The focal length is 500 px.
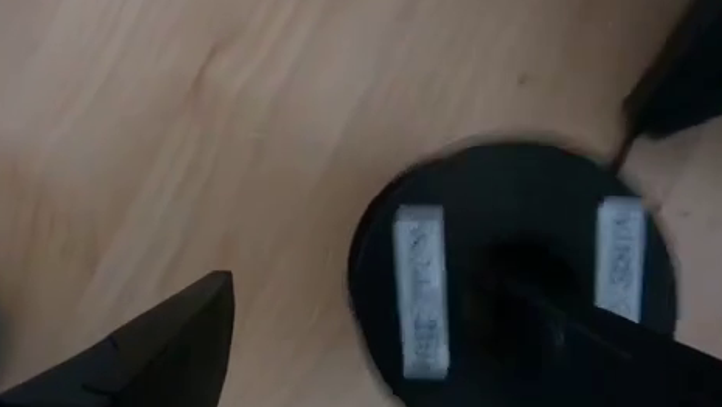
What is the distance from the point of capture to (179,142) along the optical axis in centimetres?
13.5

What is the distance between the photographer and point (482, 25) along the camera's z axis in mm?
140

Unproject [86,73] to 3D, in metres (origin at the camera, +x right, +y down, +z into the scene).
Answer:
(-0.076, -0.036, 0.133)

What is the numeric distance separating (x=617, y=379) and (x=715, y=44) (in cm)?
9.8

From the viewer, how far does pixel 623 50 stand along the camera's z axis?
0.143 m

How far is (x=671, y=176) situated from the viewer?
0.144 metres

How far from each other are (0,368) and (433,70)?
5.76 inches

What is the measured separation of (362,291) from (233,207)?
4.2cm

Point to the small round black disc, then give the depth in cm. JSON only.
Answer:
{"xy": [516, 295], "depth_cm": 9.9}

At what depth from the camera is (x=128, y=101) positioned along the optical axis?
13.4 cm

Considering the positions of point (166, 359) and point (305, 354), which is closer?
point (166, 359)

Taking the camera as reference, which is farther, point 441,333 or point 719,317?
point 719,317

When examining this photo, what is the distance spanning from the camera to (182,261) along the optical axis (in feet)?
0.443

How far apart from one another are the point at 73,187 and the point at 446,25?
0.112 m

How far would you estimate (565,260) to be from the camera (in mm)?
120

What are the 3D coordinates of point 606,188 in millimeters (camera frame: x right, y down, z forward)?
(57, -3, 121)

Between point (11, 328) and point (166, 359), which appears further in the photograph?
point (11, 328)

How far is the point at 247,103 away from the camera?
0.136m
